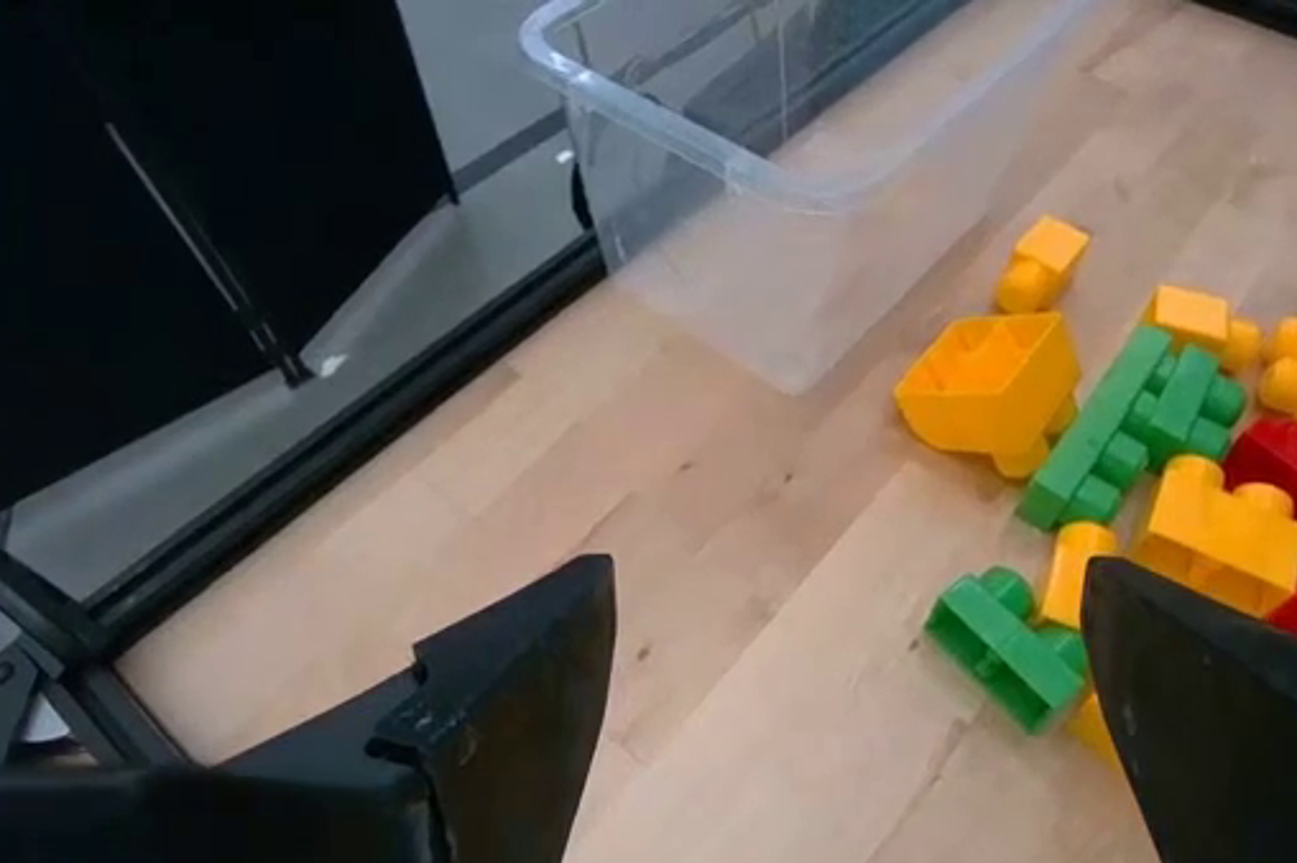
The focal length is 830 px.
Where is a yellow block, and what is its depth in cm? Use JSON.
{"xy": [1053, 246], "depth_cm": 46.0}
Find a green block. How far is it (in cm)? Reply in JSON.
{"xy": [1025, 662], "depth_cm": 32.5}
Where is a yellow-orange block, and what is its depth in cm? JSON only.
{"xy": [1221, 537], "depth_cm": 36.0}
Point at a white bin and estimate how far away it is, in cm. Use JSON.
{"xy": [797, 126], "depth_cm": 55.8}
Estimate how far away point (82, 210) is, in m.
1.15
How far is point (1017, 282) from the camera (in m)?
0.45
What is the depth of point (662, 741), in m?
0.34
